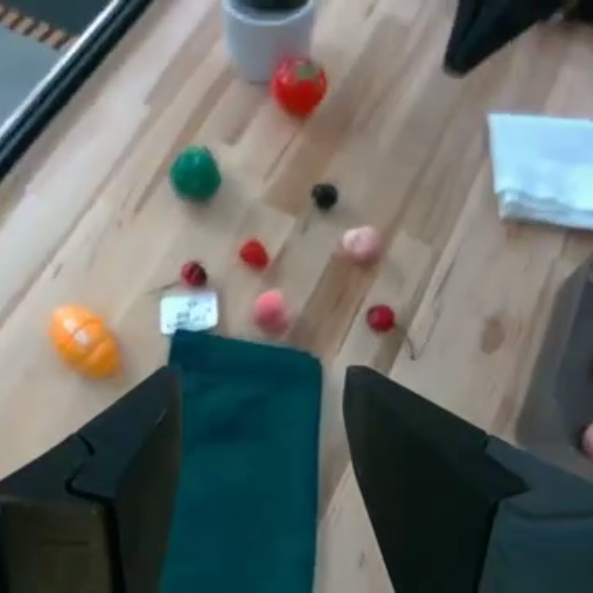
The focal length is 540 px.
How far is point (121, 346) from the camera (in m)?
0.458
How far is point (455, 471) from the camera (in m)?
0.066
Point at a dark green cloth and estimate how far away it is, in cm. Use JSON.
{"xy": [244, 513], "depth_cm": 39.3}
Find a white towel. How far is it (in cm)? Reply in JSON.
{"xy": [588, 173], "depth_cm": 50.5}
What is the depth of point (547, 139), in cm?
52.2
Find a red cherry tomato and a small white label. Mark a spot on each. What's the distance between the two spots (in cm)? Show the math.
Red cherry tomato: at (298, 81), depth ~ 51.3 cm
Small white label: at (185, 307), depth ~ 46.9 cm
Gap across the image ~ 24.1 cm
Depth gap = 51.3 - 46.9 = 4.4 cm
Straight-line distance = sqrt(gap across the image**2 + depth gap**2) = sqrt(24.1**2 + 4.4**2) = 24.5 cm
